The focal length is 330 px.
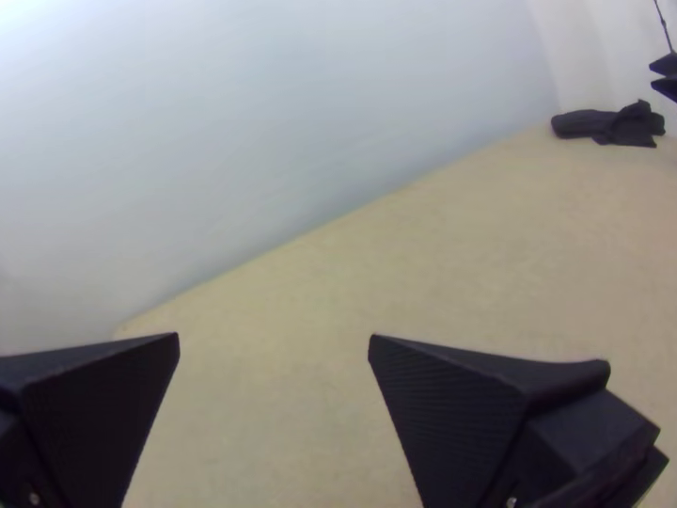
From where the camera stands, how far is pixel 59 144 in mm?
377

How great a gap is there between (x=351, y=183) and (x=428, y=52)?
0.38 meters

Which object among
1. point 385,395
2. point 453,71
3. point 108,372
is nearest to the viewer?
point 108,372

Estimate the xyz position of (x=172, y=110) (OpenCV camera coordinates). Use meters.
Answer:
(-0.268, -0.247, 0.456)

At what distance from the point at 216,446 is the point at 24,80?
25.71 inches

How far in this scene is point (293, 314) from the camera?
326mm

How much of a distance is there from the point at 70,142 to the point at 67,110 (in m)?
0.06

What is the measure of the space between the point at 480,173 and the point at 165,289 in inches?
23.43

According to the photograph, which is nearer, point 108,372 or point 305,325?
point 108,372

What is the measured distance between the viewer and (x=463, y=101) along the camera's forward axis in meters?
0.70

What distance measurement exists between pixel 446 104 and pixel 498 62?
0.30 metres

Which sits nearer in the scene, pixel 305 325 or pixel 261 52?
pixel 305 325

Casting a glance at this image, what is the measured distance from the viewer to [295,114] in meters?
0.55

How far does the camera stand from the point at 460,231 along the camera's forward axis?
36.7cm

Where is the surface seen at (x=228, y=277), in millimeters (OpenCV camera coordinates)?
(-159, 35, 455)

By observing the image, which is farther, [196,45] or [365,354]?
[196,45]

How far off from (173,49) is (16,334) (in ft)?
2.15

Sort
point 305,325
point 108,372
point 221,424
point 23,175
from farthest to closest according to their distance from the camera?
point 23,175 > point 305,325 > point 221,424 > point 108,372

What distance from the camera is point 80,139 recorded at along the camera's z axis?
1.294ft

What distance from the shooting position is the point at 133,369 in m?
0.07

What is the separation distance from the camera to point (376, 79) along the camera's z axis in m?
0.59

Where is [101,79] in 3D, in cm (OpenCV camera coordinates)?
(-38.2, -30.7, 38.0)

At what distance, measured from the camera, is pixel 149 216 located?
48.6cm
